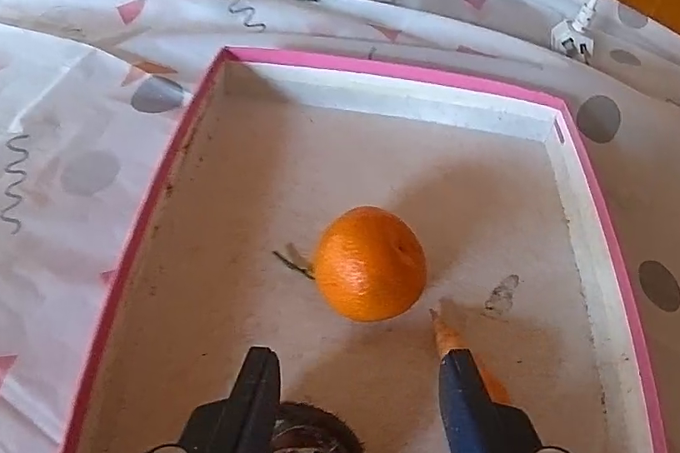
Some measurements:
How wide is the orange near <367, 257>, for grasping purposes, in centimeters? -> Close to 3.8 centimeters.
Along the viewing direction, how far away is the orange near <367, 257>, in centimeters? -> The depth is 16.8 centimeters.
